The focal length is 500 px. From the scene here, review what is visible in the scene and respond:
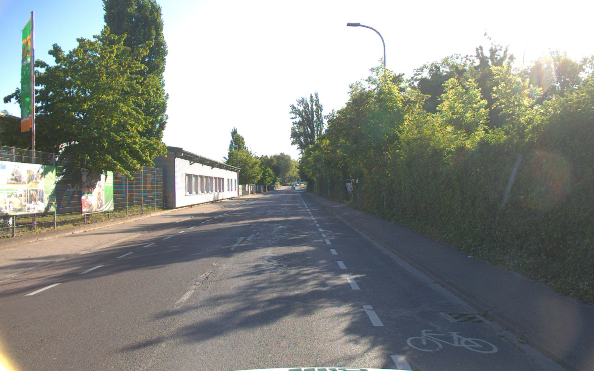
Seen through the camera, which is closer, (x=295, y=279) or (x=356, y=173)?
(x=295, y=279)

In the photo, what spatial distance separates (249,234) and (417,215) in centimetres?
618

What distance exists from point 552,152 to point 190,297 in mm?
5982

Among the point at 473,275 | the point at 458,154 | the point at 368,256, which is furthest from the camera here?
the point at 458,154

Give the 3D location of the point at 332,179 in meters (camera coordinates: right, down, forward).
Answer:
(3.20, -0.28, 52.90)

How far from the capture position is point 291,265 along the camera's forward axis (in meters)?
9.44

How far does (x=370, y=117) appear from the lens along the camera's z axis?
75.4ft

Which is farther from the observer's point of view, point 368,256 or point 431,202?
point 431,202

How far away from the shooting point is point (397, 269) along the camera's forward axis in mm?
9226

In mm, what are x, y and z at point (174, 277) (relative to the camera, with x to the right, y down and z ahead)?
(-2125, 1507, 8324)

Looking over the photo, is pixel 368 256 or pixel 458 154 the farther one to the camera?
pixel 458 154

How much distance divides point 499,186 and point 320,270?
14.2 feet

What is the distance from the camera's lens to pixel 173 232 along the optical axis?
17342 millimetres

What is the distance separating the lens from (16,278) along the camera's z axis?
9349mm

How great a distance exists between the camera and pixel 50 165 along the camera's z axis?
54.9 ft

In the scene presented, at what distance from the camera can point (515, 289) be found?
7.22m

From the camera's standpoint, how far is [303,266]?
9311 mm

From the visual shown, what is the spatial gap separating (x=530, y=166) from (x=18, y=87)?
1840 cm

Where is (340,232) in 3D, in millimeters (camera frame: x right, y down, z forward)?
(1264, 1539, 16291)

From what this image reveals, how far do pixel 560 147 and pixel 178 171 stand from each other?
91.8 feet

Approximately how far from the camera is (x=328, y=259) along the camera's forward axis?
10.3m

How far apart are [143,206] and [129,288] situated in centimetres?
2043

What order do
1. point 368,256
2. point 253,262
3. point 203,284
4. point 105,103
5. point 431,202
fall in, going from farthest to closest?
point 105,103, point 431,202, point 368,256, point 253,262, point 203,284
